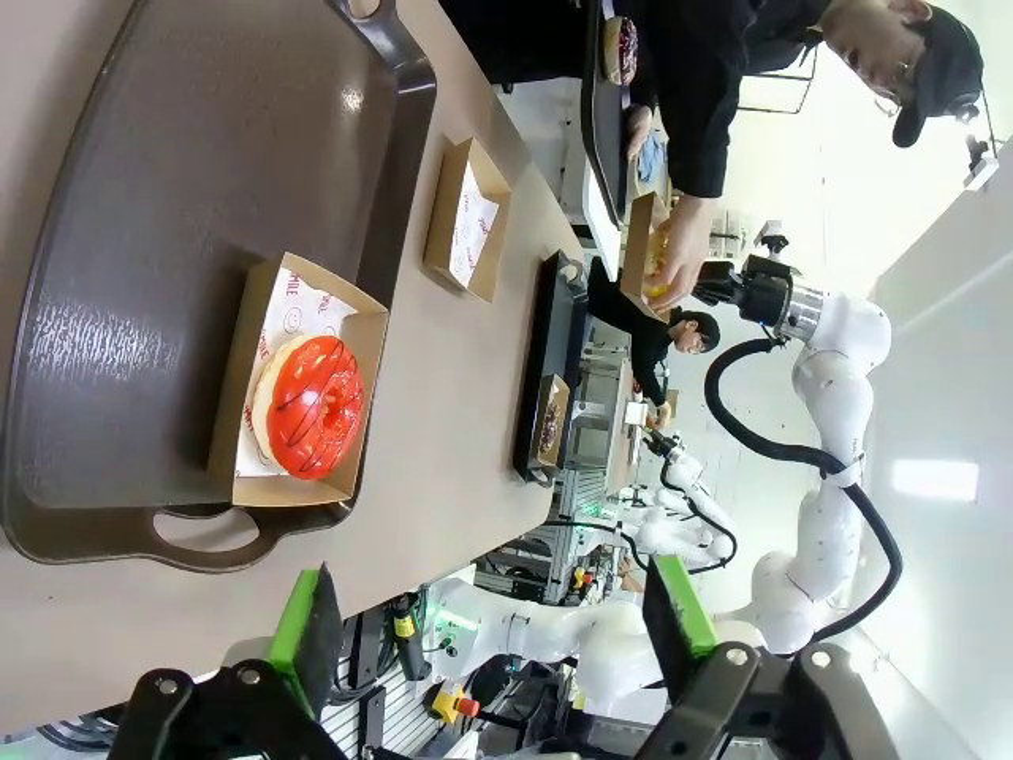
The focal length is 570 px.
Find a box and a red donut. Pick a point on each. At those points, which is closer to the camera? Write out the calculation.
Box: at (364, 328), depth ≈ 40.9 cm
Red donut: at (307, 396), depth ≈ 33.7 cm
Compare the depths: 33.7 < 40.9
Answer: red donut
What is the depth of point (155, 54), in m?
0.219
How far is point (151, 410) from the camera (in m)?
0.263
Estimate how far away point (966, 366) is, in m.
2.302
